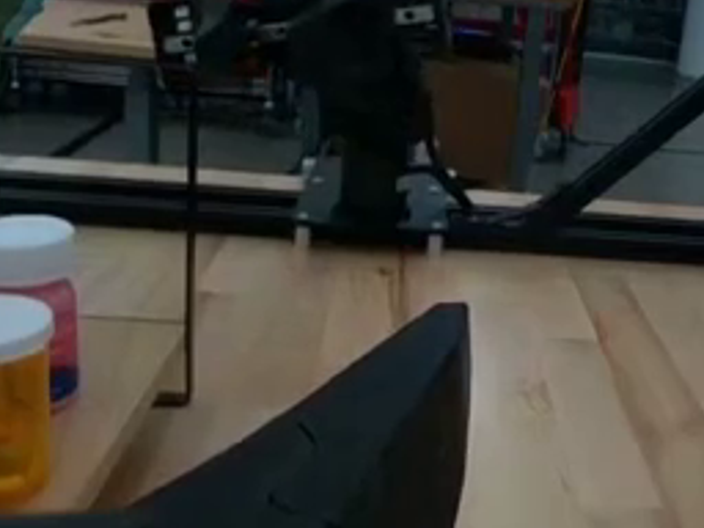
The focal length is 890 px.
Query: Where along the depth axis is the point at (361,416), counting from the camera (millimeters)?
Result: About 77 mm from the camera.
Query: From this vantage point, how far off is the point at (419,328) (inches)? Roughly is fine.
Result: 4 in from the camera.
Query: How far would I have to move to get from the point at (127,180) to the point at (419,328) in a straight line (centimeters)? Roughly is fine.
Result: Estimated: 79 cm.
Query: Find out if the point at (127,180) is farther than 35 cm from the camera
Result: yes
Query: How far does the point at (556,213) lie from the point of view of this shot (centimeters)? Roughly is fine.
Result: The depth is 77 cm.
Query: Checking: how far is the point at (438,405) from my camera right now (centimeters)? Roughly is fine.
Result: I'd estimate 9 cm.
